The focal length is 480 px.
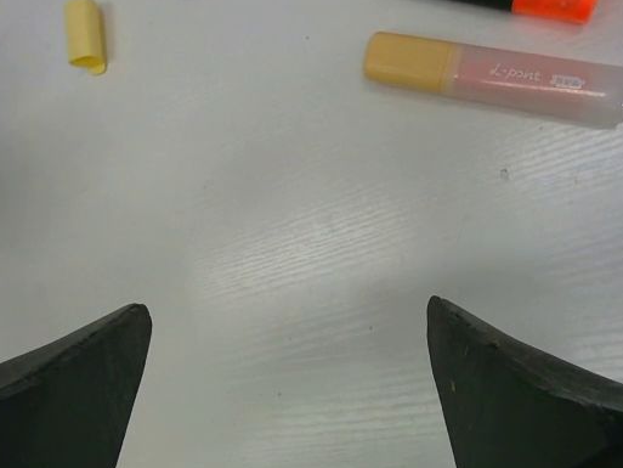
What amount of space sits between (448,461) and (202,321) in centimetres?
15.7

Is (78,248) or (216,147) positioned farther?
(78,248)

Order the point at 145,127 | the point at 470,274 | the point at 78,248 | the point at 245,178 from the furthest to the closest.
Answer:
the point at 78,248 > the point at 145,127 > the point at 245,178 > the point at 470,274

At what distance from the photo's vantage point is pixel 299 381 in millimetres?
265

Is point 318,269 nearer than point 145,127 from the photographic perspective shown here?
Yes

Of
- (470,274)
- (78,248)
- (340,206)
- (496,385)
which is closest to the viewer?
(496,385)

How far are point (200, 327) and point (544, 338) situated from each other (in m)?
0.188

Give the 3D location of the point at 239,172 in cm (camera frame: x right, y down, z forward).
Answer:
(-4.2, -3.6, 27.9)

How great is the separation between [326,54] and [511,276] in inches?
5.85

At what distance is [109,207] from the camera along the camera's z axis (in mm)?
316

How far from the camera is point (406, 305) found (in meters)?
0.244

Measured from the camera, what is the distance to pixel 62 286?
1.088 feet

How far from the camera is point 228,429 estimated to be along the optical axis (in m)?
0.281

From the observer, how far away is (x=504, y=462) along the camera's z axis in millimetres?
92

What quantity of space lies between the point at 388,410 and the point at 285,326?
2.77 inches

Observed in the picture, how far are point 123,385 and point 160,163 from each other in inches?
7.84

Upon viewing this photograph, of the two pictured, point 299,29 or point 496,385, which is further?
point 299,29

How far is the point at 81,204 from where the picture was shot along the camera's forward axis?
0.325 m

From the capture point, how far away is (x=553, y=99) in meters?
0.209

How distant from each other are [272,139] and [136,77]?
10.8cm

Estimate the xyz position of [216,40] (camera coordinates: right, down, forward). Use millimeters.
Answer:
(-56, -114, 285)

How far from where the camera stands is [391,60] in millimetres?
231

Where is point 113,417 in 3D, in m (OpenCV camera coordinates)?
(-0.050, 0.047, 0.119)
